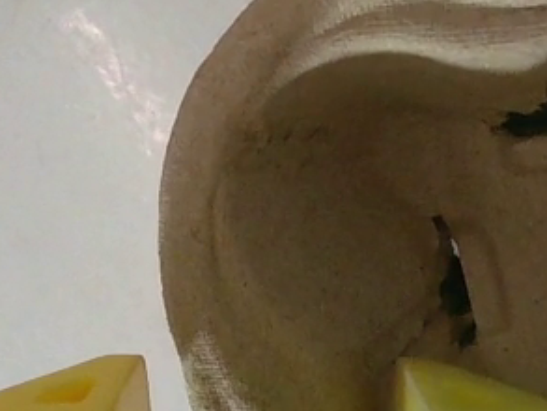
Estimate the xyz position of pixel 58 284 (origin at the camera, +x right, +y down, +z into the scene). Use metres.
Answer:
(-0.057, 0.021, 0.197)

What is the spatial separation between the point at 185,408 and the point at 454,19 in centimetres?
14.7

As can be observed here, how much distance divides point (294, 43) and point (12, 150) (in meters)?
0.13

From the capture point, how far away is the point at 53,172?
0.19 meters

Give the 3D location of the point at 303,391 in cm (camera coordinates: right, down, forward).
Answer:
(0.3, 2.1, 8.6)

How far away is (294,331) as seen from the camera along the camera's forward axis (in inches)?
3.38

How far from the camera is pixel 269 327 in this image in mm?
85

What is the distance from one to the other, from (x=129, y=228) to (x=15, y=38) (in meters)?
0.06

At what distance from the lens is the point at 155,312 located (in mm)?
190

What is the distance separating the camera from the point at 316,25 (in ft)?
0.25

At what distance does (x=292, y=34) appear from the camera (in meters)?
0.08

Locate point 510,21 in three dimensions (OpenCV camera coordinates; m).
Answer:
(0.023, -0.018, 0.070)

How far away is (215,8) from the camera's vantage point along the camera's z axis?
166 millimetres

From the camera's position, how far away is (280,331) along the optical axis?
8.5 cm

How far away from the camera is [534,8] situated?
0.07m
